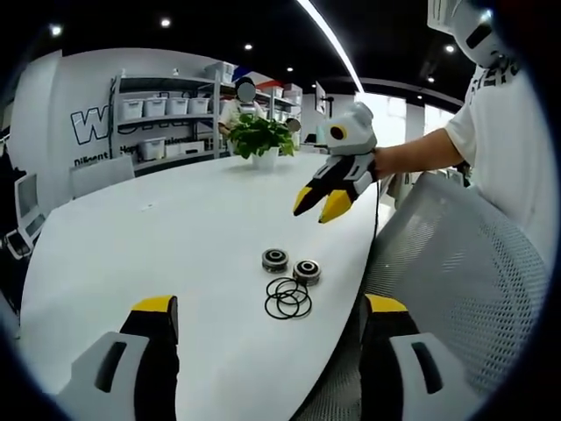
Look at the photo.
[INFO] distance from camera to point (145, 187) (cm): 67
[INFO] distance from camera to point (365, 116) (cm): 23
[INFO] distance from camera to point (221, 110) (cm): 240
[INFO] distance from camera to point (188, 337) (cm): 16
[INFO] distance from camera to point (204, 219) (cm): 42
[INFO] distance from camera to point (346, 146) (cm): 26
